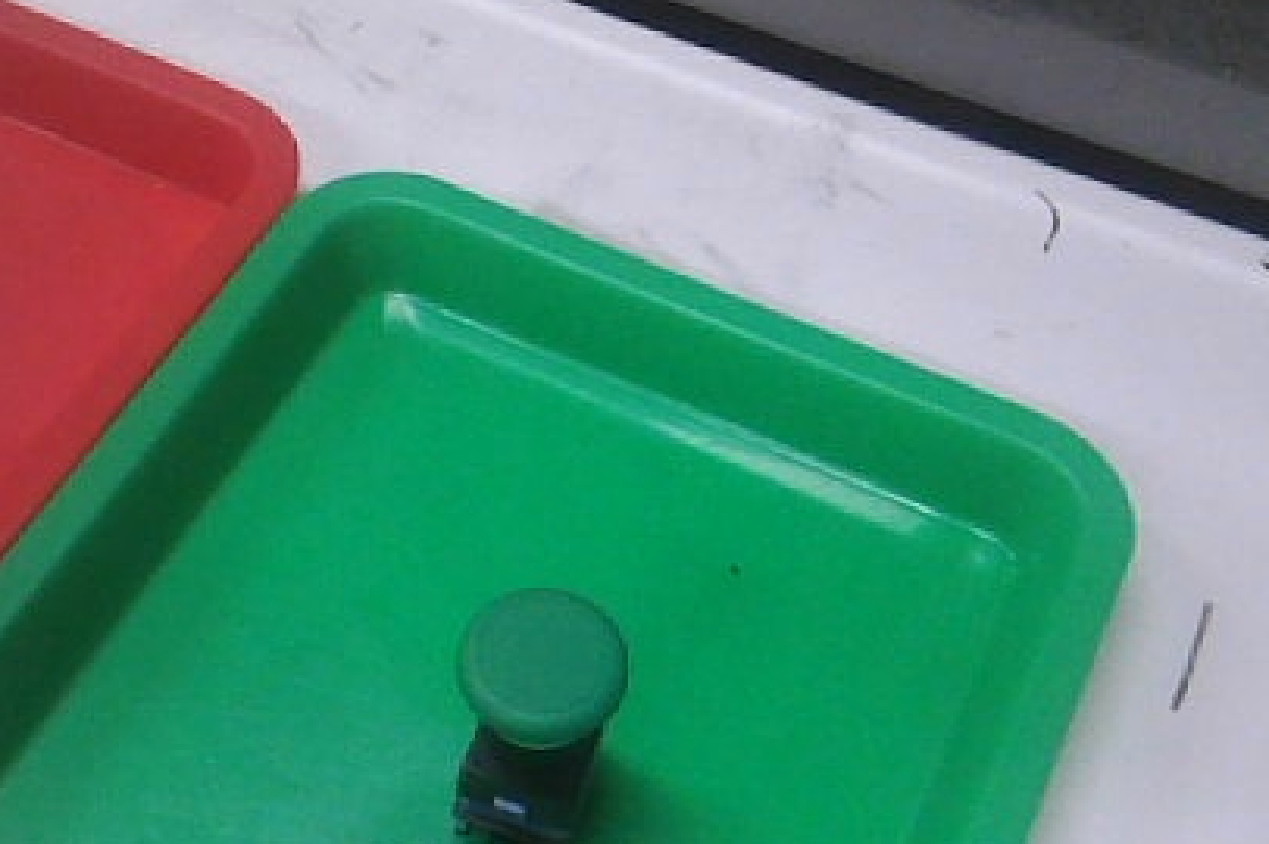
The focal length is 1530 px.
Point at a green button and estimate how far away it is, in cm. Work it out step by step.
Pixel: (539, 654)
Edges: (461, 668), (626, 668)
Size in pixels = 626 - 461 = 165 px
True size ≈ 3.6 cm
Depth = focal length · true size / size in pixels = 1530 · 3.6 / 165 = 33.4 cm
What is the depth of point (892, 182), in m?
0.52
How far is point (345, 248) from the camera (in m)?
0.47
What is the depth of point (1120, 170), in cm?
52.7
